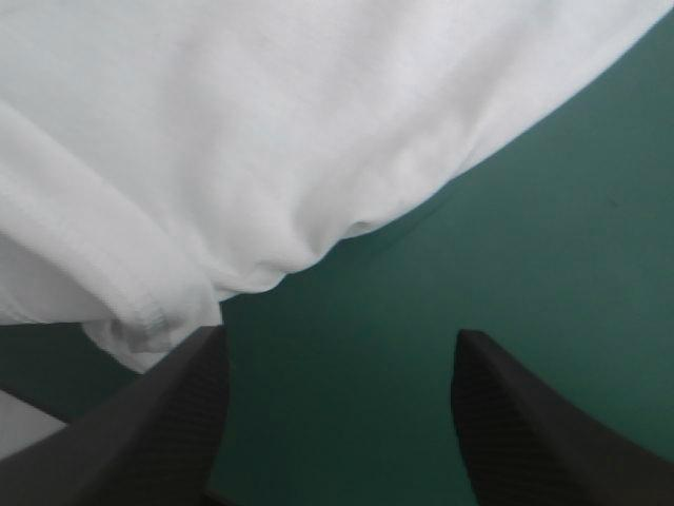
In the gripper's forward direction, the gap from the tips to the white T-shirt seen at (195, 147) measures 2 in.
Lining my fingers up with the white T-shirt seen at (195, 147) takes a sideways move of 2 in to the left.
